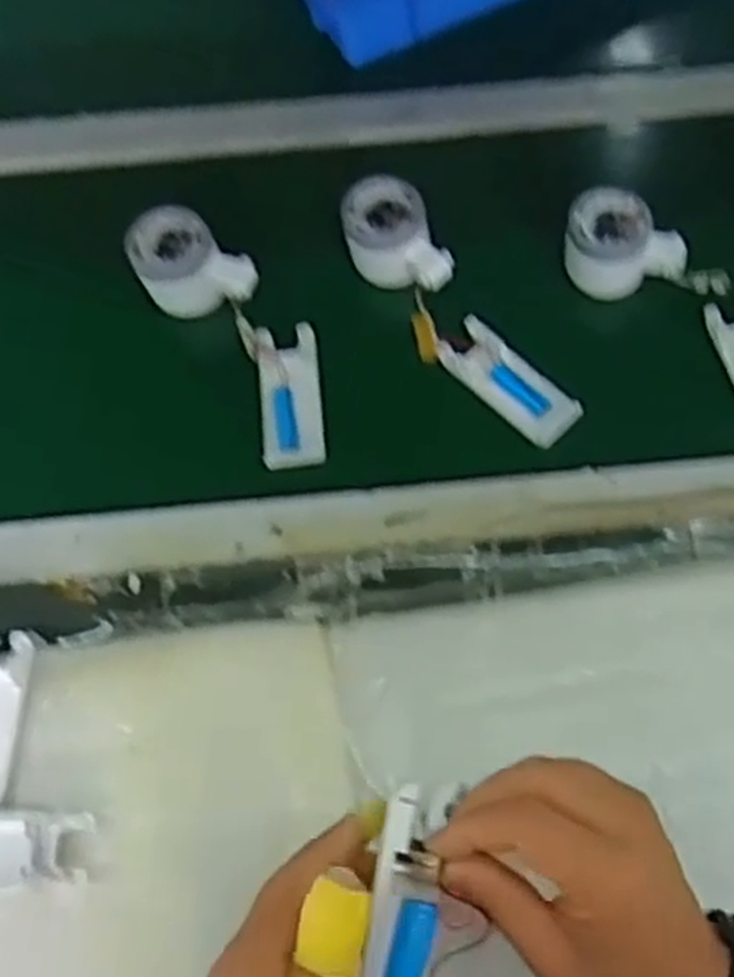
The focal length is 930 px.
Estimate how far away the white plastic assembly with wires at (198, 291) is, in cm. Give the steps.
Opposite edges: (152, 207), (326, 460)
Physical size ~ 21.9 cm
Size in pixels = sqrt((326 - 152)**2 + (460 - 207)**2) = 307 px
Distance = focal length * physical size / size in pixels = 930 * 21.9 / 307 = 66.3 cm
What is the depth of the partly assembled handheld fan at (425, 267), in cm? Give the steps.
Opposite edges: (352, 185), (550, 446)
Physical size ~ 23.1 cm
Size in pixels = sqrt((550 - 352)**2 + (446 - 185)**2) = 328 px
Distance = focal length * physical size / size in pixels = 930 * 23.1 / 328 = 65.5 cm
